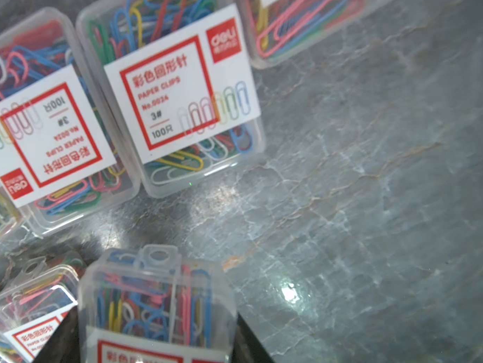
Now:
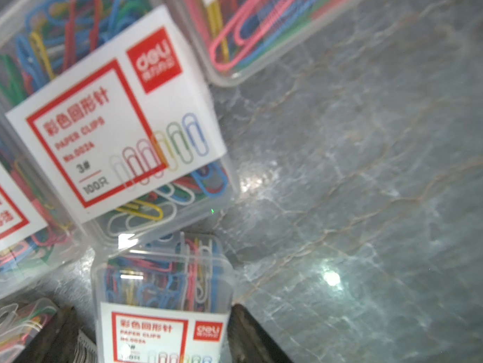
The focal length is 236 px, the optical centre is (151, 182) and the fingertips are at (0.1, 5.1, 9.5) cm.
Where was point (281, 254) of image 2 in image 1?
[278, 216]
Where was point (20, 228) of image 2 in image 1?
[93, 163]
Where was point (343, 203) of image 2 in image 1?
[326, 176]
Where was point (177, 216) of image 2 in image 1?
[211, 169]
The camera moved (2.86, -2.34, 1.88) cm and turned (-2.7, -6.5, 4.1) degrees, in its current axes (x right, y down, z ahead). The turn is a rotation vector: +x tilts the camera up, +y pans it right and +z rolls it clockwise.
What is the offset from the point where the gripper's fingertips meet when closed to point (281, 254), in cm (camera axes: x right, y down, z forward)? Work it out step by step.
Match in image 1: (278, 216)
Lens distortion: small
Corrected for the turn = (278, 216) rotated by (2.7, 6.5, -4.1) degrees = (316, 196)
Shift in y = 196 - 254 = -58 px
Pixels from centre = 196 - 182 = 14 px
Depth = (focal length * move down - pixels from centre * move ahead) / shift = (236 * (-2.34) - 14 * 1.88) / (-58) = (-552.24 - 26.32) / (-58) = -578.56 / (-58) = 10.0 cm
Right of the camera ≈ 5.5 cm
Down from the camera ≈ 2.8 cm
Offset = (right, down, depth) - fingertips = (5.5, 2.8, 10.0) - (0.1, 5.1, 9.5) = (5.4, -2.3, 0.5) cm
Would the fingertips close on that exact spot? no
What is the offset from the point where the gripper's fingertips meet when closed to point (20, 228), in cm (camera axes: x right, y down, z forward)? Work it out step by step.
Match in image 1: (93, 163)
Lens distortion: small
Corrected for the turn = (93, 163) rotated by (2.7, 6.5, -4.1) degrees = (119, 155)
Shift in x = 119 - 20 = 99 px
Pixels from centre = 119 - 151 = -32 px
Depth = (focal length * move right - pixels from centre * move ahead) / shift = (236 * 2.86 - (-32) * 1.88) / 99 = (674.96 - (-60.16)) / 99 = 735.12 / 99 = 7.4 cm
Right of the camera = (x - centre x) * depth / focal length = (20 - 151) * 7.4 / 236 = -4.1 cm
Down from the camera = (y - centre y) * depth / focal length = (228 - 182) * 7.4 / 236 = 1.4 cm
Offset = (right, down, depth) - fingertips = (-4.1, 1.4, 7.4) - (0.1, 5.1, 9.5) = (-4.2, -3.7, -2.1) cm
Would the fingertips close on that exact spot? no
